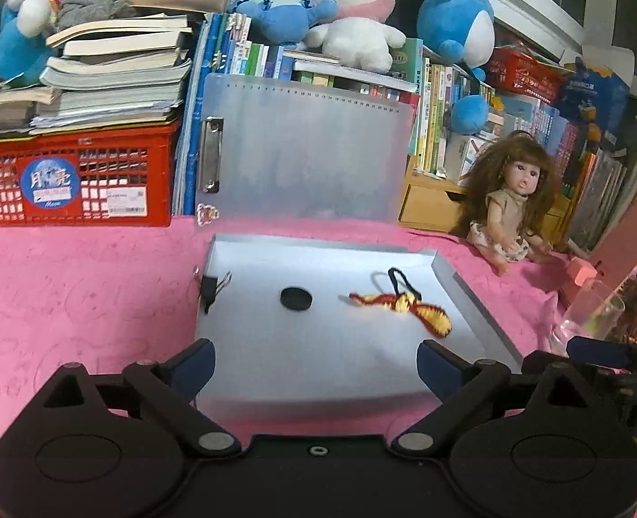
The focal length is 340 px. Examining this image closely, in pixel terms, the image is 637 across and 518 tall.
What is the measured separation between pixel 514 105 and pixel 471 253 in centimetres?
35.8

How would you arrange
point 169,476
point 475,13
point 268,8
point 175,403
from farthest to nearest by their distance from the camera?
point 475,13, point 268,8, point 175,403, point 169,476

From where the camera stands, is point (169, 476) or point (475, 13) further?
point (475, 13)

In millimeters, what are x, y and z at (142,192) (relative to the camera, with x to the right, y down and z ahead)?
(-240, -91, 415)

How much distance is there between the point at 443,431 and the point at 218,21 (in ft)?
1.532

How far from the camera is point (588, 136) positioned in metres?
0.613

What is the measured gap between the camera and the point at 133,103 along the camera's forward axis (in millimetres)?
344

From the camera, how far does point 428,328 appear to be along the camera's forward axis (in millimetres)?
353

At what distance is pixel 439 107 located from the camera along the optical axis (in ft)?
1.859

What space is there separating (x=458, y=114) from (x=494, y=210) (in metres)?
0.185

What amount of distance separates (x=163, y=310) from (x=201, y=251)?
12.1 centimetres

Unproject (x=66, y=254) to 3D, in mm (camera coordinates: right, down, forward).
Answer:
(-313, -6, 338)

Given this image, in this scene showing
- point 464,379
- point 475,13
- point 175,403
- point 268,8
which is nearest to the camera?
point 175,403

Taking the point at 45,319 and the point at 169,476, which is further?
the point at 45,319

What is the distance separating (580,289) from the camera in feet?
1.320

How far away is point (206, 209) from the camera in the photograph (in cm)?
43.7

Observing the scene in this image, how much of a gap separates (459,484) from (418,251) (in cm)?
42.6

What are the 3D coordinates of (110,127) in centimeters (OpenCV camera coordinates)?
(-25.9, -16.4, 34.4)

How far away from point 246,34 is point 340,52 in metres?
0.164

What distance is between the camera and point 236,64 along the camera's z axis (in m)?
0.391

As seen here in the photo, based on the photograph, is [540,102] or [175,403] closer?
[175,403]

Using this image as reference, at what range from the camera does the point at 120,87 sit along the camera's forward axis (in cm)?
33.0

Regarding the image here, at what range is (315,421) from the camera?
232 millimetres
